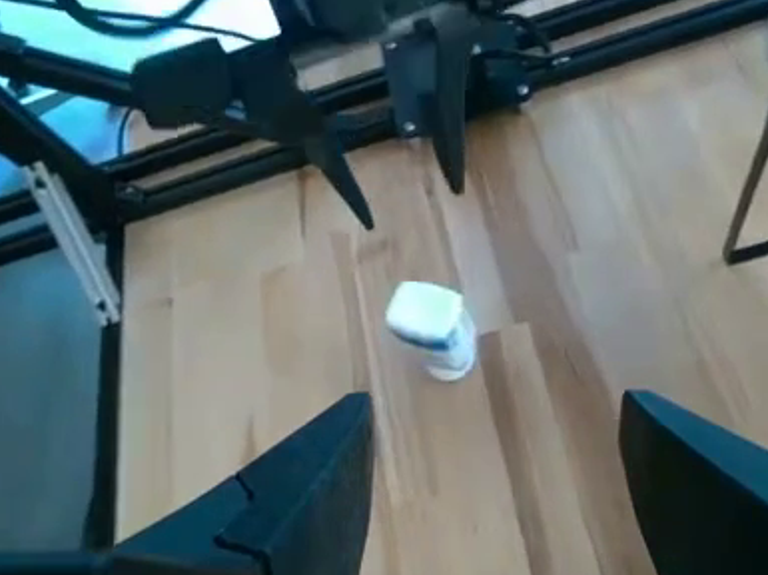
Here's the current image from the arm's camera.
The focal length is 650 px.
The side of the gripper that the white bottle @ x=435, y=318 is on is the left.
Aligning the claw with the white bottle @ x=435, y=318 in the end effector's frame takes 1.8 cm left and 9.6 cm down.
